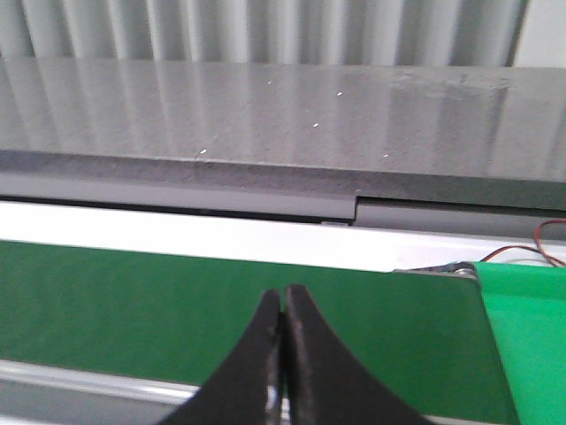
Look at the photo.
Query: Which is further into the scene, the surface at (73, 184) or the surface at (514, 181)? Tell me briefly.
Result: Looks like the surface at (73, 184).
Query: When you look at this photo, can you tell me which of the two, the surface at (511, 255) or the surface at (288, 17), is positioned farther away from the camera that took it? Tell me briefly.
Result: Farther: the surface at (288, 17)
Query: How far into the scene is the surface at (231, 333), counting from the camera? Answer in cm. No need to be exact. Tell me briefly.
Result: About 36 cm.
